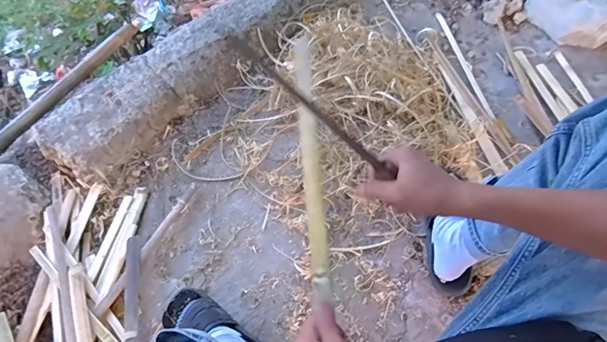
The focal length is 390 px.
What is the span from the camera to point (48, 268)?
889mm

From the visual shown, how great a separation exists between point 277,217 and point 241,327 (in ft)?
0.843

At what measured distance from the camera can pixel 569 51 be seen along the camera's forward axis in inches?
43.78

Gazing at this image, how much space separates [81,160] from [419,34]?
1.004 m

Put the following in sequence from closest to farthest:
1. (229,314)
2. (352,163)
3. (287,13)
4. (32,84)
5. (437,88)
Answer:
1. (229,314)
2. (352,163)
3. (437,88)
4. (287,13)
5. (32,84)

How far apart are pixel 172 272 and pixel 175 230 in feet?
0.352

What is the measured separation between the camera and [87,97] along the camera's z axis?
1.082m

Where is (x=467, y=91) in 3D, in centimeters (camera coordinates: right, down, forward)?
(44.8, -21.5, 106.7)

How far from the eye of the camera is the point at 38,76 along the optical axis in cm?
179.9

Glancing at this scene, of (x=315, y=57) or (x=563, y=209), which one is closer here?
(x=563, y=209)

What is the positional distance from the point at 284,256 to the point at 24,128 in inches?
34.69

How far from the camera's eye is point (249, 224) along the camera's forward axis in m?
0.956

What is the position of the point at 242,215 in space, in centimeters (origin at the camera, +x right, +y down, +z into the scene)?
(-14.9, 10.8, 96.9)

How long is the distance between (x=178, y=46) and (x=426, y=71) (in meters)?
0.710

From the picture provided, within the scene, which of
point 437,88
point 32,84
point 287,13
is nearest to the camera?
point 437,88

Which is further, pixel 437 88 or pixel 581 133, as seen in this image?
pixel 437 88

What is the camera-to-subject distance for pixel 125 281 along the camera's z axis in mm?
856

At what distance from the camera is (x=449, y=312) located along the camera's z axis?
2.642 feet

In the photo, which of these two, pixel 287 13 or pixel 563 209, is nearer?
pixel 563 209

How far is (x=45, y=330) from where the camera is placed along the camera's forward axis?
85.2cm

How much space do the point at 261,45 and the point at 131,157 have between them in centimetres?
48.9

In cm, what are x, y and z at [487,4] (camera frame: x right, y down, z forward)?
(56.6, -51.0, 120.0)

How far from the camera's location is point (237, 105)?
3.713 feet
